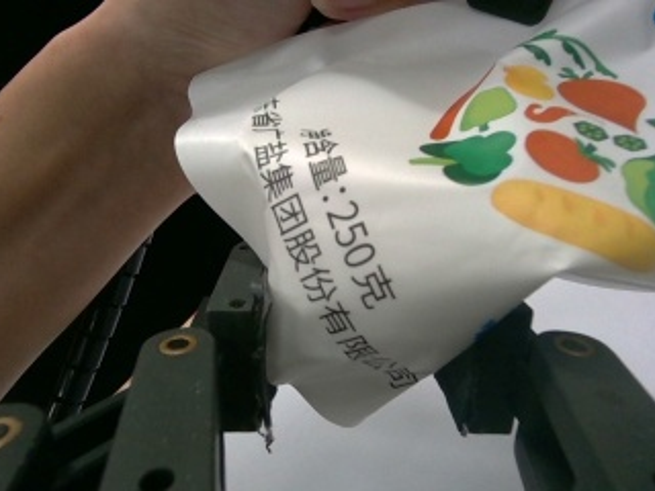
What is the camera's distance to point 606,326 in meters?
0.21

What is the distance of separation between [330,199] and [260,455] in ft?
0.72

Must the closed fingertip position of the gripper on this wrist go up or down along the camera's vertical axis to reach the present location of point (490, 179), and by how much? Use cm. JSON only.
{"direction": "up", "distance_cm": 1.9}

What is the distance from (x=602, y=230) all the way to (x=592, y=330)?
0.599 feet

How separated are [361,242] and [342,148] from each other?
0.02m

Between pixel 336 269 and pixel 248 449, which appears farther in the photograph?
pixel 248 449

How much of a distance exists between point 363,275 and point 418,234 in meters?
0.01

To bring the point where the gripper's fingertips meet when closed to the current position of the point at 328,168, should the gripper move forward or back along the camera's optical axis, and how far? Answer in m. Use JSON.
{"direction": "back", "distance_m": 0.037}

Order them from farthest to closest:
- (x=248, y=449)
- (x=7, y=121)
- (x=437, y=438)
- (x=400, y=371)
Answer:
(x=248, y=449) → (x=437, y=438) → (x=7, y=121) → (x=400, y=371)

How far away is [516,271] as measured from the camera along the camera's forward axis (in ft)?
0.22

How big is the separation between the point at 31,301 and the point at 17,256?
0.02 metres

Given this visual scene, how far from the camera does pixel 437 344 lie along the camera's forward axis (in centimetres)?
7.5

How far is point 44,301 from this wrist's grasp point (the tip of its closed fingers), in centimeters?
11.7

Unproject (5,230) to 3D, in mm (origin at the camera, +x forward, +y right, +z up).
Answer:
(144, -109, 5)

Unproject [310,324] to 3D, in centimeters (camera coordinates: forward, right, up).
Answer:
(7.8, -0.3, -1.4)

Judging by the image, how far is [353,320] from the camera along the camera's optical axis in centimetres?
7.6

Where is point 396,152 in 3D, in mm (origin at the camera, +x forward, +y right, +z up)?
(75, 11, 16)

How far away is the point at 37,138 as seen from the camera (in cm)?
14.0

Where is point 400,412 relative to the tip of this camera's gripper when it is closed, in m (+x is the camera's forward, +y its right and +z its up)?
(0.117, 0.033, -0.077)

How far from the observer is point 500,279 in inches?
2.65

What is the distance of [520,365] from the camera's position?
77mm

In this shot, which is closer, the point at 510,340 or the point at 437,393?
the point at 510,340

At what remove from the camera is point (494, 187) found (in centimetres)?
6.8

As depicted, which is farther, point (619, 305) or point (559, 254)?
point (619, 305)

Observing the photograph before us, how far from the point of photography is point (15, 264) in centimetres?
14.8

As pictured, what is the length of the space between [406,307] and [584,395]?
0.03 m

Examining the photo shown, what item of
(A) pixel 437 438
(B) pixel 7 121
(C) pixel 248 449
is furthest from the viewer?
(C) pixel 248 449
